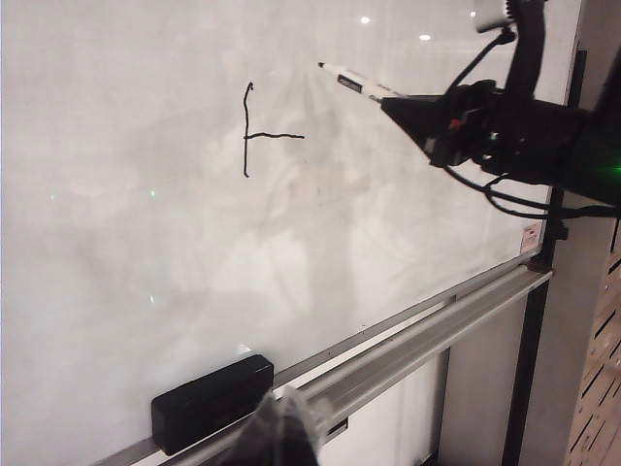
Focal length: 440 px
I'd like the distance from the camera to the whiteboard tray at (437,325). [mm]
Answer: 736
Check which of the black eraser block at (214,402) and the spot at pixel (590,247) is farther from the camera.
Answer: spot at pixel (590,247)
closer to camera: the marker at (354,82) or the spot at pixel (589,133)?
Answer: spot at pixel (589,133)
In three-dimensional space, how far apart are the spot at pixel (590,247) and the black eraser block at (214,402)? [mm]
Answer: 1010
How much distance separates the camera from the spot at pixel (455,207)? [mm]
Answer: 735
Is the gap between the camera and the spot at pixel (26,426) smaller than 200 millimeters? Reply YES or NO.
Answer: NO
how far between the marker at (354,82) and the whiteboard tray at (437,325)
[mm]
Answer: 470
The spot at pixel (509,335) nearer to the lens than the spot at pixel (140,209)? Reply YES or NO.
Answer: NO
